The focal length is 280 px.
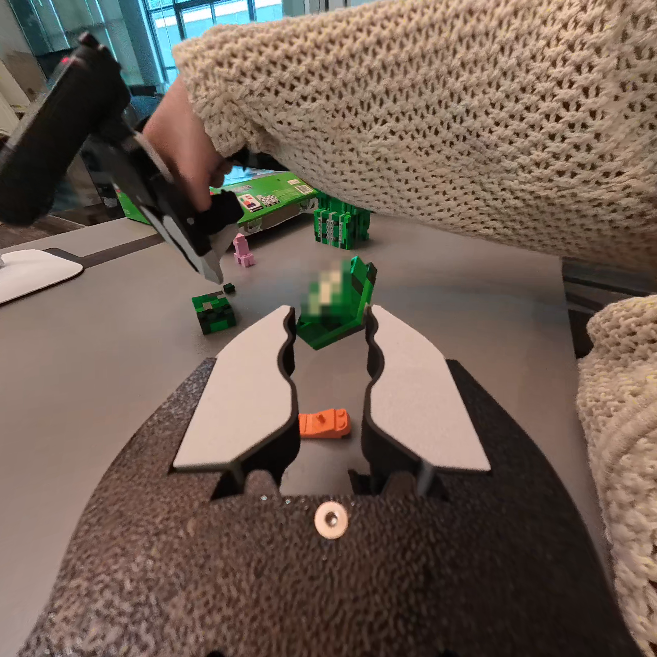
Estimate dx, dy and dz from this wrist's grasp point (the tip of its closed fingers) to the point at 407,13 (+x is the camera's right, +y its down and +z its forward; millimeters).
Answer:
(45, -172, 15)

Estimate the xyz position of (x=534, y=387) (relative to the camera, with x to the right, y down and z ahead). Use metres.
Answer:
(0.160, 0.046, 0.214)

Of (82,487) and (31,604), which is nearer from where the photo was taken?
(31,604)

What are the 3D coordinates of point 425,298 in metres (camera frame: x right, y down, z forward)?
(0.111, -0.035, 0.318)

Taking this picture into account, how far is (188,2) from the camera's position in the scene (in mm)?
3947

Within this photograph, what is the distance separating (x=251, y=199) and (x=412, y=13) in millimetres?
335

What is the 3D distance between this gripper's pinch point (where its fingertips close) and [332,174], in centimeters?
13.8

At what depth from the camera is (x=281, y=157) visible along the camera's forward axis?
23.4 centimetres

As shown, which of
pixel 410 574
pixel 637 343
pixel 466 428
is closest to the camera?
pixel 410 574

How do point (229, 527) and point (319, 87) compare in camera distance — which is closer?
point (229, 527)

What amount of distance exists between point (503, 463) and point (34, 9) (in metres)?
6.984

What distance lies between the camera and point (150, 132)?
0.215m

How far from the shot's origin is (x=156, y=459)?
6.3 centimetres

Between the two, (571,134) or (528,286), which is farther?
(528,286)

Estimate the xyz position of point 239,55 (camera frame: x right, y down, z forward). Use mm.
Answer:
(-58, -179, 181)

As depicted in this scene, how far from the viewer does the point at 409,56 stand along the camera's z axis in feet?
0.541

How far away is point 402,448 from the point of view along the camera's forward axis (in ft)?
0.216

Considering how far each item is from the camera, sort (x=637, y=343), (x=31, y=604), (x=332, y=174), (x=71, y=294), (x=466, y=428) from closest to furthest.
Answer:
(x=466, y=428) < (x=31, y=604) < (x=637, y=343) < (x=332, y=174) < (x=71, y=294)

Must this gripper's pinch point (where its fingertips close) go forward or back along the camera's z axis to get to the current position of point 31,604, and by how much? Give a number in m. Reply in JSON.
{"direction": "back", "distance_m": 0.024}

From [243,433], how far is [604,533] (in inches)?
7.50

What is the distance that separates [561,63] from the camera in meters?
0.151

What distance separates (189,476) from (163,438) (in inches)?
0.53

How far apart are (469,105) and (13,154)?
273 mm

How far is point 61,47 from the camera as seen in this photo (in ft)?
12.838

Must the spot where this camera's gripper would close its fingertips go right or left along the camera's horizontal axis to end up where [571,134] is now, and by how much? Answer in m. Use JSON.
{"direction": "right", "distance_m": 0.141}

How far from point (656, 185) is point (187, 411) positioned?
29.0 centimetres

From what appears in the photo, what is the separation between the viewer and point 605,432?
0.141 metres
